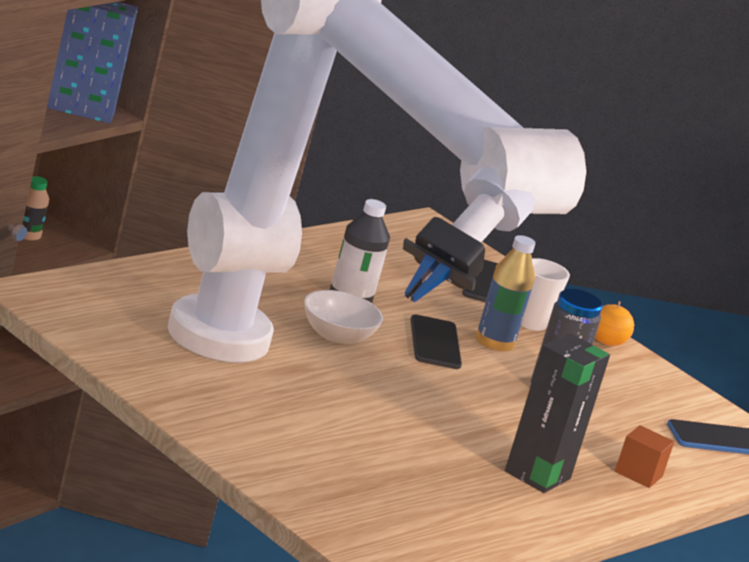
The cup @ (544, 293) appears at a camera distance of 3.93 meters.
The extra depth of the spot at (644, 549) over the box @ (557, 412) is 1.82 meters.
distance from the box @ (557, 412) to the cup @ (544, 293) is roughly 0.49 meters
From the viewpoint of this photo, the spot at (85, 82) is 4.48 meters away.
The depth of the spot at (729, 397) is 6.02 meters.
The vector from the spot at (729, 397) to the bowl @ (342, 316) has a length of 2.38 meters.
The camera sees the spot at (434, 364) at a depth of 3.77 meters.
Of the pair the spot at (562, 21) and the spot at (210, 297), the one farther out is the spot at (562, 21).
